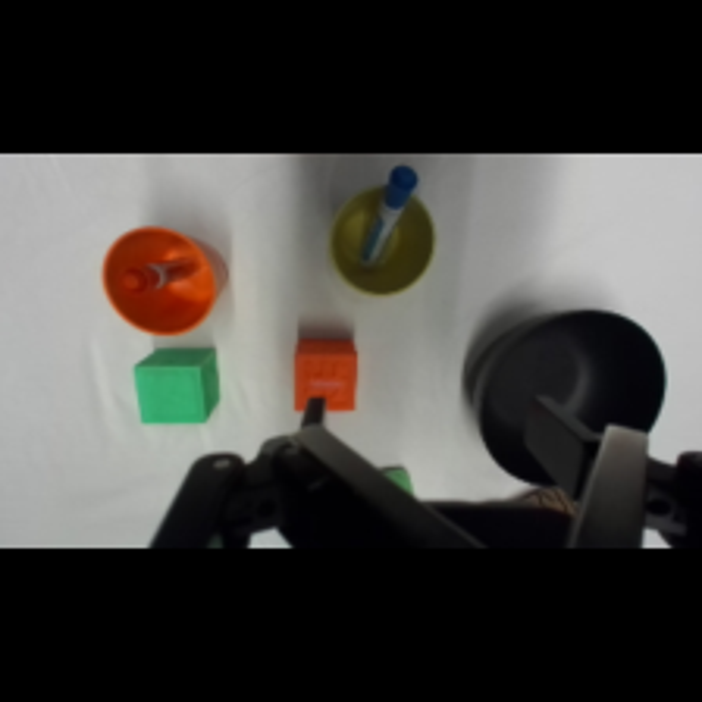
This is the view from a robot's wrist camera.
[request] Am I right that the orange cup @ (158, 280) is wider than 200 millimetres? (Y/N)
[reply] N
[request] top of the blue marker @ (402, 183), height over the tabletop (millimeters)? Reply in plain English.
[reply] The top of the blue marker @ (402, 183) is 130 millimetres above the tabletop.
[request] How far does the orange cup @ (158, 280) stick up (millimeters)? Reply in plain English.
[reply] In this pose, the height of the orange cup @ (158, 280) is 119 millimetres.
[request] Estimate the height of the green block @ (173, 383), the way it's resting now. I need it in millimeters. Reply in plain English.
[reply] The green block @ (173, 383) rises 51 millimetres from the tabletop.
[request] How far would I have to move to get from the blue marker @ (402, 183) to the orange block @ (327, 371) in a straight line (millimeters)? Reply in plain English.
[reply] Measured point to point, the blue marker @ (402, 183) and the orange block @ (327, 371) are 167 millimetres apart.
